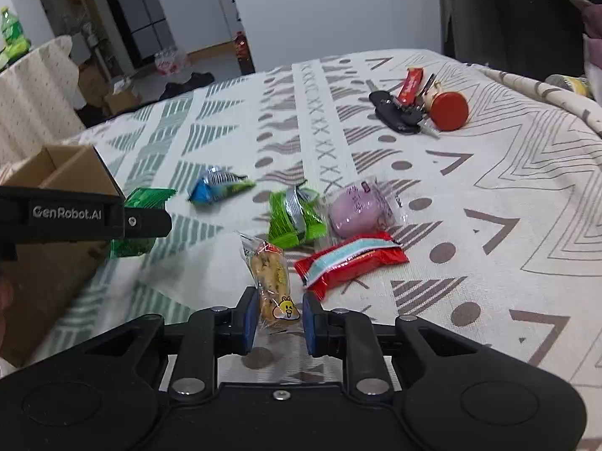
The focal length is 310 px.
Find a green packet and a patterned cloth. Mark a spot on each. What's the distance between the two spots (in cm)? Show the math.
Green packet: at (297, 223), depth ≈ 21.4 cm
Patterned cloth: at (504, 236), depth ≈ 17.7 cm
Gap across the image ≈ 14.5 cm
Depth gap = 21.4 - 17.7 = 3.7 cm
Distance = √(gap across the image² + depth gap²) = √(14.5² + 3.7²) = 15.0 cm
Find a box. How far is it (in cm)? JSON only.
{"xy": [46, 276], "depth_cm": 20.8}
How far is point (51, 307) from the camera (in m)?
0.22
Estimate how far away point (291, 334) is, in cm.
17.6
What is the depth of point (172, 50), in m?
2.22
